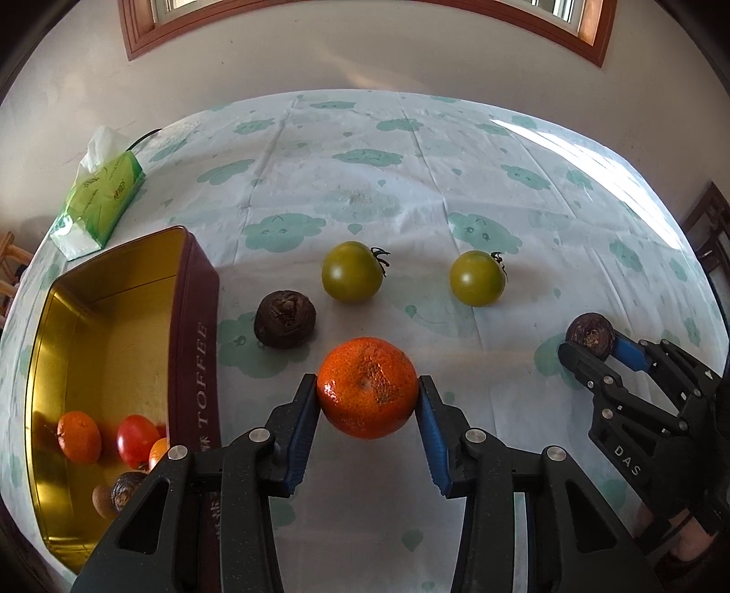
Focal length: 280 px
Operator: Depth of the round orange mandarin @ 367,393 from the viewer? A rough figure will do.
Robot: Around 0.10 meters.
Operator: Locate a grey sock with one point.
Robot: I don't see any grey sock in this image.
